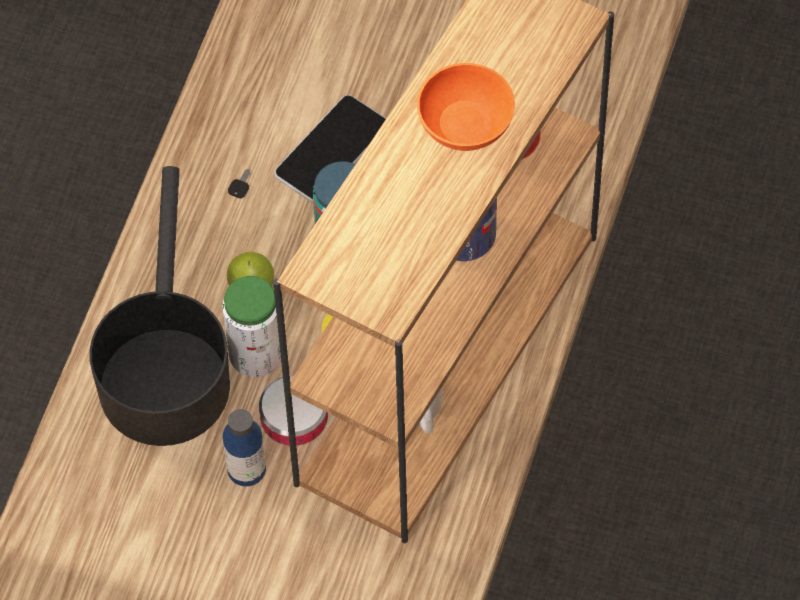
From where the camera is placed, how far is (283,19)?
4257 millimetres

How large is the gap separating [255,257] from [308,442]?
251 mm

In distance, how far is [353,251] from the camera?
3.491 metres

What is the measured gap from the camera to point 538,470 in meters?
4.933

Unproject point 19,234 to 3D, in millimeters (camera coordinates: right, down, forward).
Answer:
(-616, -106, 5149)

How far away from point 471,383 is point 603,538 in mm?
967

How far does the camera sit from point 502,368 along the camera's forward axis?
156.73 inches

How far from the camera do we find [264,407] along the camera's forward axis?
393.8cm

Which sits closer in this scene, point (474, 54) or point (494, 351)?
point (474, 54)

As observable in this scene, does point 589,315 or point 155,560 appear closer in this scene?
point 155,560

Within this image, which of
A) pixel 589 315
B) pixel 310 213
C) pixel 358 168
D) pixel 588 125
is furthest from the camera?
pixel 589 315

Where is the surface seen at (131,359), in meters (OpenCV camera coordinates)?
(-0.338, 0.075, 4.008)

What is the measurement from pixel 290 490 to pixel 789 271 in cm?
142.6

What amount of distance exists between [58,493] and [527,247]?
66.3 cm

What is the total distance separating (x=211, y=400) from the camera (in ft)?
12.823

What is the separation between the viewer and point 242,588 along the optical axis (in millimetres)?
3859

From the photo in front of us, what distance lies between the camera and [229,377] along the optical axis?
3987mm
